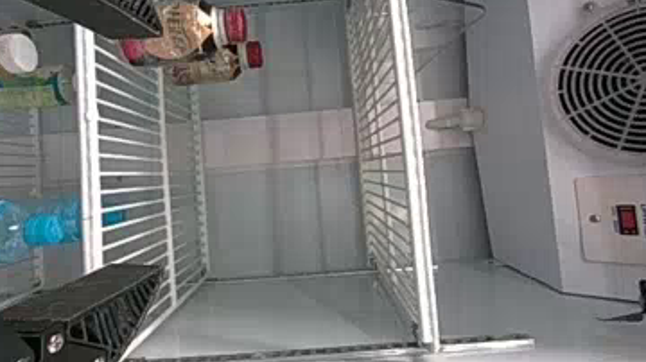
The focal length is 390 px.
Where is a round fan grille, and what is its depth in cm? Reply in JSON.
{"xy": [636, 77], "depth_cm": 40.6}
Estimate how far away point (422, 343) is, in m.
0.333
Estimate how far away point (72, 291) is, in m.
0.140
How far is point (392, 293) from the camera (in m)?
0.505
